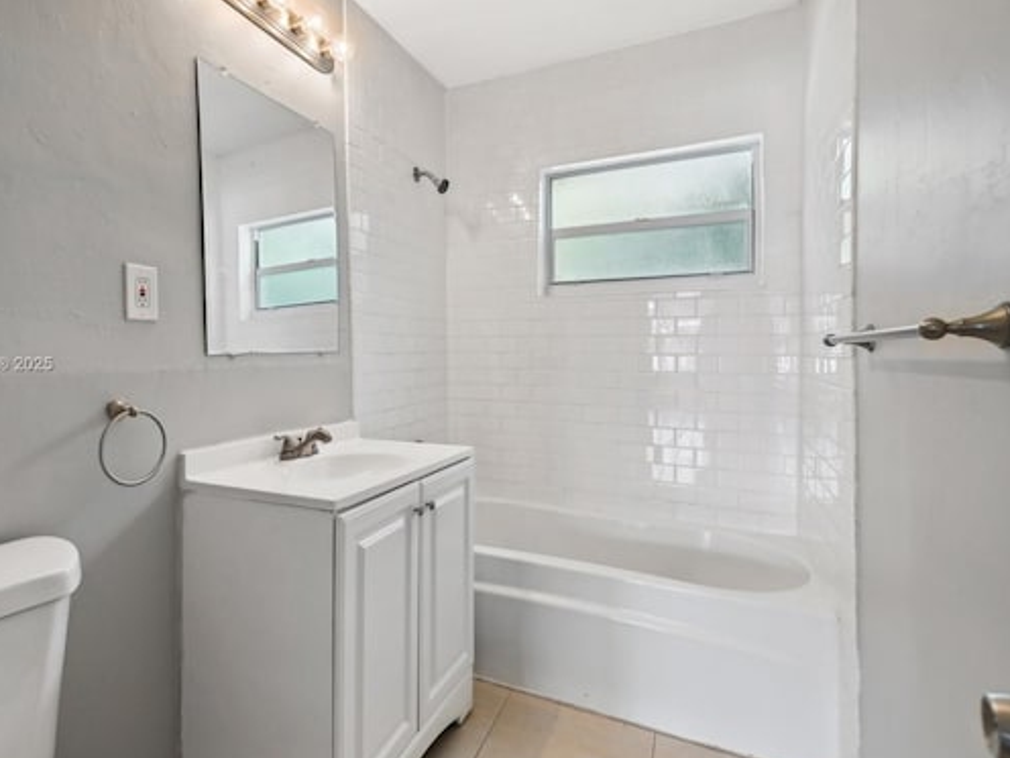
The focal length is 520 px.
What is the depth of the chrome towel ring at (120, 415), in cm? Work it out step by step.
Opposite edges: (125, 401), (125, 488)
True size ~ 20.1 cm
Size in the image = 488 - 401 = 87 px
Depth = focal length * true size / size in the image = 520 * 20.1 / 87 = 120.1 cm
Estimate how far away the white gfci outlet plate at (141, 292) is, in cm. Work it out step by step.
Opposite edges: (140, 263), (141, 321)
True size ~ 13.9 cm
Size in the image = sqrt((141 - 140)**2 + (321 - 263)**2) = 58 px
Depth = focal length * true size / size in the image = 520 * 13.9 / 58 = 124.6 cm
